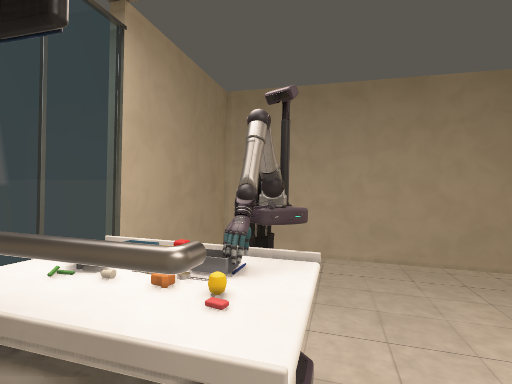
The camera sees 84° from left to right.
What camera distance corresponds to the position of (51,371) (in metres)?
0.60

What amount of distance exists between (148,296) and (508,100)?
5.60 meters

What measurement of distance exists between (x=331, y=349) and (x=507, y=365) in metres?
1.16

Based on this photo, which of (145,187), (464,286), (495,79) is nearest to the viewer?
(145,187)

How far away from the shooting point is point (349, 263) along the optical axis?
463.2 centimetres

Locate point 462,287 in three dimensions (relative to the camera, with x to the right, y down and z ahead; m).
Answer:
(2.580, 1.193, 3.548)

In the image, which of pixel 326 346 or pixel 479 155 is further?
pixel 479 155

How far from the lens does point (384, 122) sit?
4701 millimetres

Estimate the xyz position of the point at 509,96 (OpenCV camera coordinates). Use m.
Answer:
(3.775, -1.422, 4.228)

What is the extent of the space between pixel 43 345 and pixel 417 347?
245.3cm

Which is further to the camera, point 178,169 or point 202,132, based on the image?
point 202,132

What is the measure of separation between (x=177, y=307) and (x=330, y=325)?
2185 mm

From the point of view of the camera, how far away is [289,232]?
513.1cm

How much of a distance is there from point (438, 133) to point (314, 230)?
250.3 cm

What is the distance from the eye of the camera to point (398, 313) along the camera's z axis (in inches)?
107.38

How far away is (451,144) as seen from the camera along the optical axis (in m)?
4.43

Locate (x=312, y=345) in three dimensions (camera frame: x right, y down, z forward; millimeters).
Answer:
(422, 1147, 2121)

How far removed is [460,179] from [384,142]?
125.1cm

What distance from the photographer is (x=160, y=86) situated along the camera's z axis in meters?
3.46

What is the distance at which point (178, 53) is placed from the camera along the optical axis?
12.565 ft

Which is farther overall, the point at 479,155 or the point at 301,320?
the point at 479,155

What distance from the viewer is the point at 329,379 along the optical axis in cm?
173.9

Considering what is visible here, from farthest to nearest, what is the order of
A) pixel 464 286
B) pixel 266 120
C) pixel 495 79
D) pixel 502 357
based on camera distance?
pixel 495 79 → pixel 464 286 → pixel 502 357 → pixel 266 120
